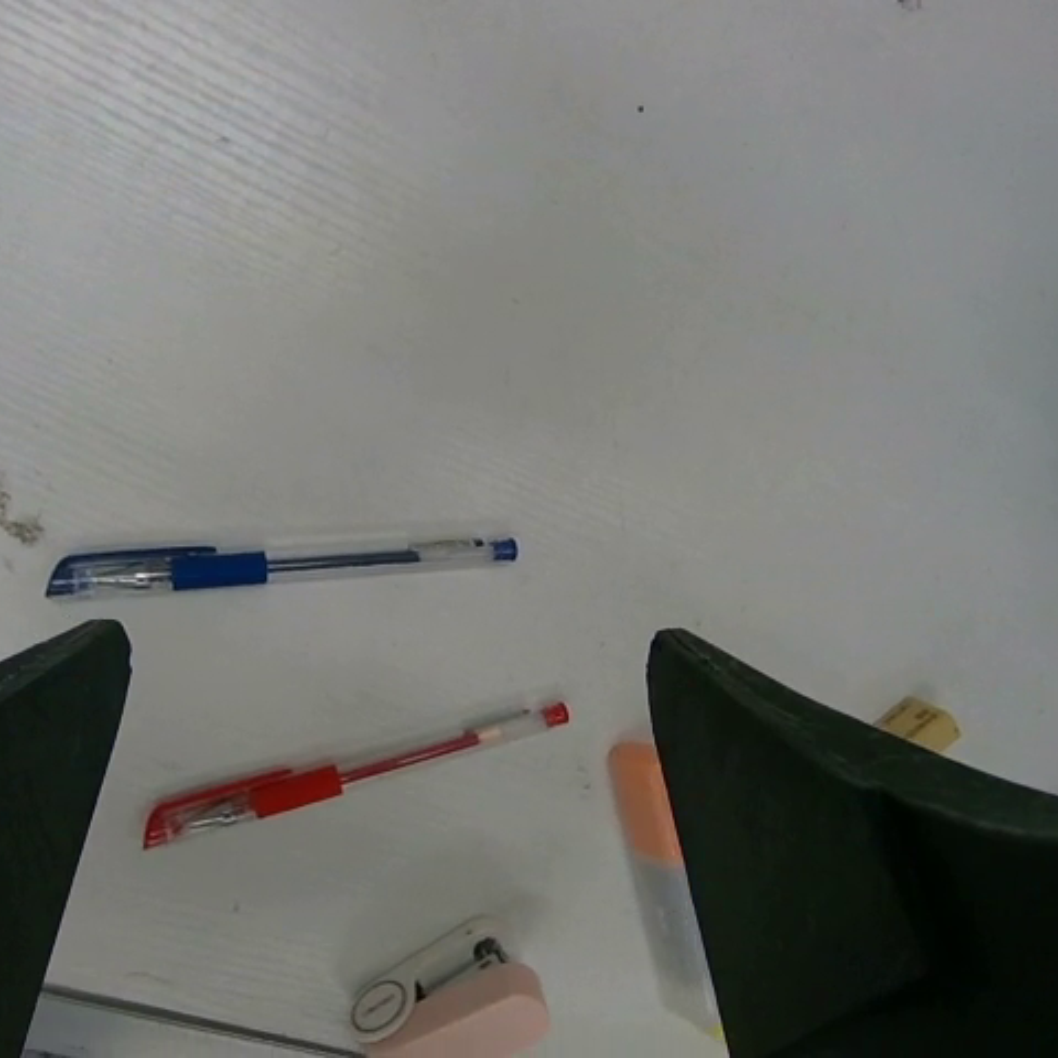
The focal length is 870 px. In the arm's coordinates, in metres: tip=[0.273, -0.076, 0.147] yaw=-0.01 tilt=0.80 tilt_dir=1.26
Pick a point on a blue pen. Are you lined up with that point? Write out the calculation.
Blue pen: at (281, 567)
Where the gripper would land if it went straight down: (276, 544)
Error right in the picture ≈ 0.001 m
Error up in the picture ≈ -0.007 m
Picture right, in the arm's axes = (cos(yaw), sin(yaw)) = (cos(-0.01), sin(-0.01)) = (1.000, -0.010)
Picture up, in the arm's axes = (-sin(yaw), cos(yaw)) = (0.010, 1.000)
Move = error right × picture right + error up × picture up = 0.001 × (1.000, -0.010) + (-0.007) × (0.010, 1.000) = (0.001, -0.007) m
Target = tip + move = (0.273, -0.076) + (0.001, -0.007) = (0.274, -0.083) m
Distance to move = √(0.001² + (-0.007)²) = 0.007 m
Lined up (within 0.02 m)? 0.007 < 0.02, so yes
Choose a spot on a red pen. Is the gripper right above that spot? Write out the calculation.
Red pen: at (353, 776)
Where the gripper would land if it went straight down: (276, 544)
Error right in the picture ≈ 0.024 m
Error up in the picture ≈ -0.080 m
Picture right, in the arm's axes = (cos(yaw), sin(yaw)) = (cos(-0.01), sin(-0.01)) = (1.000, -0.010)
Picture up, in the arm's axes = (-sin(yaw), cos(yaw)) = (0.010, 1.000)
Move = error right × picture right + error up × picture up = 0.024 × (1.000, -0.010) + (-0.080) × (0.010, 1.000) = (0.023, -0.080) m
Target = tip + move = (0.273, -0.076) + (0.023, -0.080) = (0.296, -0.156) m
Distance to move = √(0.023² + (-0.080)²) = 0.083 m
Lined up (within 0.02 m)? 0.083 ≥ 0.02, so no
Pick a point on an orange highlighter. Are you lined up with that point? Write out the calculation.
Orange highlighter: at (655, 849)
Where the gripper would land if it went straight down: (276, 544)
Error right in the picture ≈ 0.136 m
Error up in the picture ≈ -0.118 m
Picture right, in the arm's axes = (cos(yaw), sin(yaw)) = (cos(-0.01), sin(-0.01)) = (1.000, -0.010)
Picture up, in the arm's axes = (-sin(yaw), cos(yaw)) = (0.010, 1.000)
Move = error right × picture right + error up × picture up = 0.136 × (1.000, -0.010) + (-0.118) × (0.010, 1.000) = (0.135, -0.119) m
Target = tip + move = (0.273, -0.076) + (0.135, -0.119) = (0.408, -0.195) m
Distance to move = √(0.135² + (-0.119)²) = 0.180 m
Lined up (within 0.02 m)? 0.180 ≥ 0.02, so no
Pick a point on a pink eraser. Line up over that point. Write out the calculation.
Pink eraser: at (457, 1010)
Where the gripper would land if it went straight down: (276, 544)
Error right in the picture ≈ 0.053 m
Error up in the picture ≈ -0.152 m
Picture right, in the arm's axes = (cos(yaw), sin(yaw)) = (cos(-0.01), sin(-0.01)) = (1.000, -0.010)
Picture up, in the arm's axes = (-sin(yaw), cos(yaw)) = (0.010, 1.000)
Move = error right × picture right + error up × picture up = 0.053 × (1.000, -0.010) + (-0.152) × (0.010, 1.000) = (0.051, -0.153) m
Target = tip + move = (0.273, -0.076) + (0.051, -0.153) = (0.324, -0.229) m
Distance to move = √(0.051² + (-0.153)²) = 0.161 m
Lined up before moving (within 0.02 m)? 0.161 ≥ 0.02, so no
